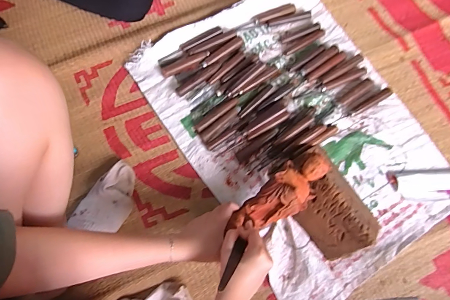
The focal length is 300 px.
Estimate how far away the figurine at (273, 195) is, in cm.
55.5
